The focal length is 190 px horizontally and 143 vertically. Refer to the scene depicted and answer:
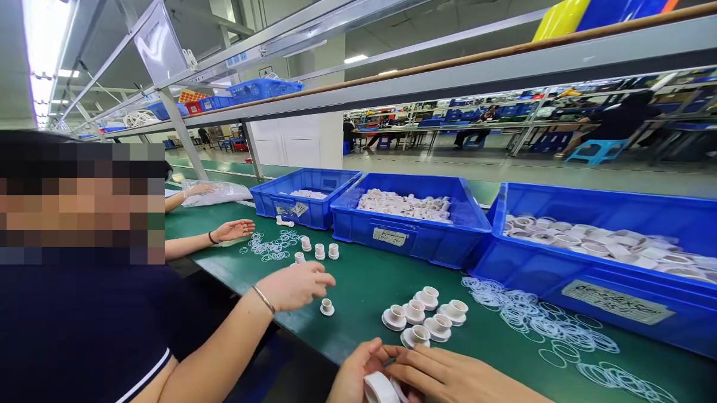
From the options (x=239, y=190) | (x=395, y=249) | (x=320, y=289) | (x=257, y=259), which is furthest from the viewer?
(x=239, y=190)

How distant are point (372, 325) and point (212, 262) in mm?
479

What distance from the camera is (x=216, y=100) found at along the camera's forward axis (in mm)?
614

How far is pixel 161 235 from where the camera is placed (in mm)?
277

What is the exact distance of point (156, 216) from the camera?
274mm

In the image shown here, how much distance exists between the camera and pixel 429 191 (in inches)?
38.58

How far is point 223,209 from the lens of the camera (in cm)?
83.2

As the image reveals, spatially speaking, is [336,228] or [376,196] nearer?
[336,228]

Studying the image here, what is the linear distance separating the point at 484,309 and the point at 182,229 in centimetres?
97.8

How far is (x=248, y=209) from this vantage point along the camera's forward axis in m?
0.853

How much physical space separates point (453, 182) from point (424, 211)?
0.601 feet

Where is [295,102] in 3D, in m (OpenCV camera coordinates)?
(-0.184, -0.403, 0.540)

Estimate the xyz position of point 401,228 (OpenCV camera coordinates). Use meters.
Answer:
(0.103, 0.096, 0.561)

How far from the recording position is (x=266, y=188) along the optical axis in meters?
0.768

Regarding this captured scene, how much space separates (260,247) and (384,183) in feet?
2.276

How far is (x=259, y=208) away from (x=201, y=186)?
0.416m

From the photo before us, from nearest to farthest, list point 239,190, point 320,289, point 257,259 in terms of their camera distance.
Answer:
point 320,289
point 257,259
point 239,190

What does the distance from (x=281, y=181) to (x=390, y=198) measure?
50.9 centimetres

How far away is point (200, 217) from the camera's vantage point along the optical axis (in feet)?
2.365

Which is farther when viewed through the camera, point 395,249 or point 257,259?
point 395,249

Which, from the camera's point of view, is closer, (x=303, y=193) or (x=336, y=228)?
(x=336, y=228)

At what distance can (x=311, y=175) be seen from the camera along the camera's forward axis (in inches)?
42.45

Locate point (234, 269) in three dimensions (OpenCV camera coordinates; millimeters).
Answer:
(-356, 274, 474)
